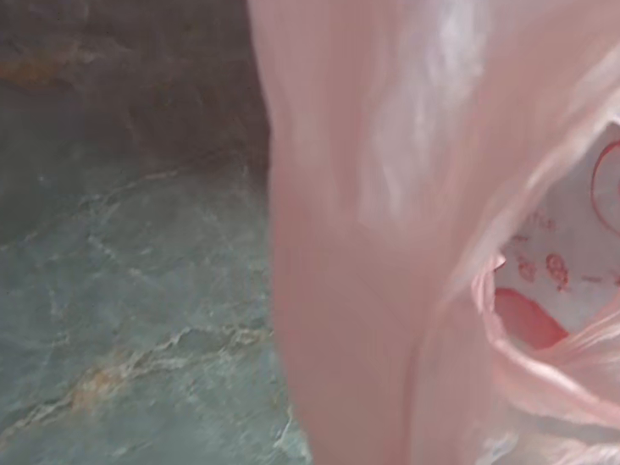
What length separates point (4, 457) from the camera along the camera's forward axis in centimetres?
20.8

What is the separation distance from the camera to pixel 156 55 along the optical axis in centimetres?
23.6

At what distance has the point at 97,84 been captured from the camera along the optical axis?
23.0 cm

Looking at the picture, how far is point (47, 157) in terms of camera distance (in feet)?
0.729

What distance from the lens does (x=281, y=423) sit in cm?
22.8

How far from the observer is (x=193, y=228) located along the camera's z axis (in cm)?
23.0

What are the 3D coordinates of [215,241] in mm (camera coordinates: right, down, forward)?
(-31, 3, 232)

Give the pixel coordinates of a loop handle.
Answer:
[382,323]

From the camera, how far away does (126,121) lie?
23.0 cm

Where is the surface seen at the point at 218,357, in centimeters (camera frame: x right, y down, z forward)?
(-2.9, 4.2, 22.6)

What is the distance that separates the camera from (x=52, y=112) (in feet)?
0.737

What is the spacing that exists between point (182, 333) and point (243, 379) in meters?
0.026
